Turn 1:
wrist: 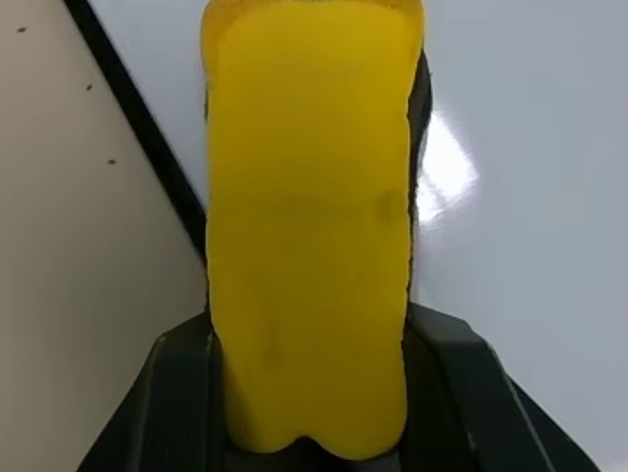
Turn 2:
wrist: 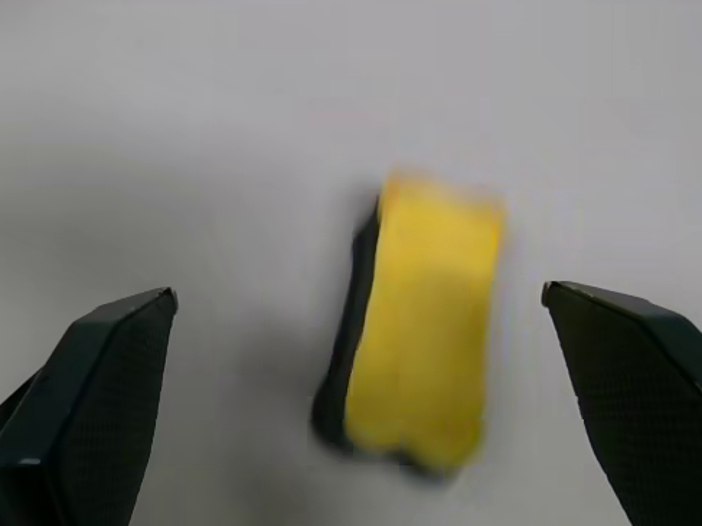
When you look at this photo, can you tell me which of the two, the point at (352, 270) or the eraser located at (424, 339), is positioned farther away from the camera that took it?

The point at (352, 270).

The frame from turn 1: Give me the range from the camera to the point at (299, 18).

9.3 centimeters.

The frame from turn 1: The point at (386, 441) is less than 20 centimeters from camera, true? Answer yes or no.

Yes.

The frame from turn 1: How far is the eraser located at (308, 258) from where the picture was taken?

8.7 centimeters.

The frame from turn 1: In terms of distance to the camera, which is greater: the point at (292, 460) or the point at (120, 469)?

The point at (292, 460).

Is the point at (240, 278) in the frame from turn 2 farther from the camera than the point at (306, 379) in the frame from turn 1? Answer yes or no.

Yes.

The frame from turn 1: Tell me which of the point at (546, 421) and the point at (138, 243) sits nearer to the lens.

The point at (546, 421).

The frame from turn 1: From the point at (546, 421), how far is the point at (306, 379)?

2.7 centimeters.

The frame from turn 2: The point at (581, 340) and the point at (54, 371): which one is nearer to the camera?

The point at (54, 371).

